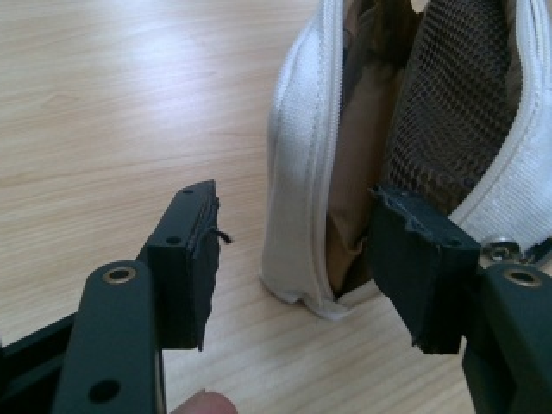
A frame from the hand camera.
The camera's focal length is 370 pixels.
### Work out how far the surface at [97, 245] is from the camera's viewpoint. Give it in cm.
16.9

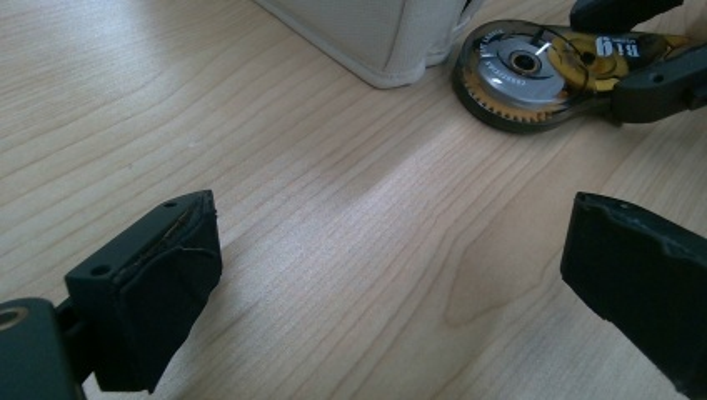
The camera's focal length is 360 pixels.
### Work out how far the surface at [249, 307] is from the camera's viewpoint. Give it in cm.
9.7

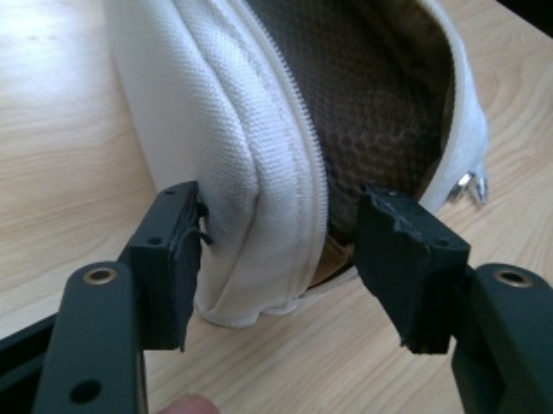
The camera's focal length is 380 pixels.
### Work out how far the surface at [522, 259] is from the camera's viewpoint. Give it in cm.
22.1

